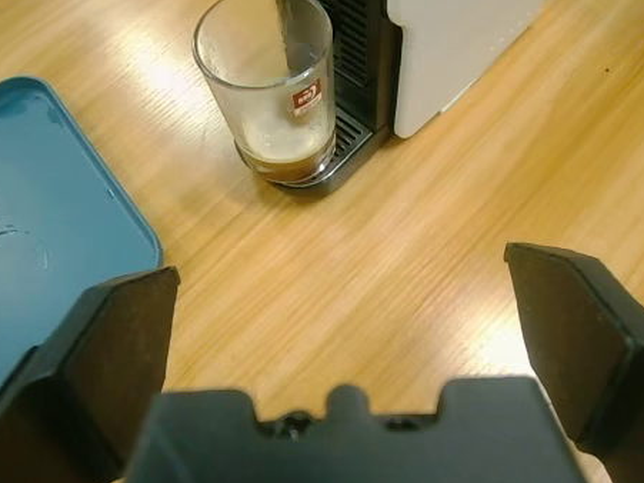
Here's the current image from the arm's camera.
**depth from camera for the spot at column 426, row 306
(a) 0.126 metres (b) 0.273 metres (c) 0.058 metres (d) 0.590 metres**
b

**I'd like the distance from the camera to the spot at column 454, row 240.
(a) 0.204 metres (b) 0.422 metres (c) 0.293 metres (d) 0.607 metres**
c

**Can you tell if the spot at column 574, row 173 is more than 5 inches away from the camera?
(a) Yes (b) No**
a

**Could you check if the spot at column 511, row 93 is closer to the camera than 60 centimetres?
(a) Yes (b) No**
a

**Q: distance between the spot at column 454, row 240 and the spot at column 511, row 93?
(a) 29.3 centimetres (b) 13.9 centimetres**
b

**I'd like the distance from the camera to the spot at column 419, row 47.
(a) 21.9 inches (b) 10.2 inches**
b

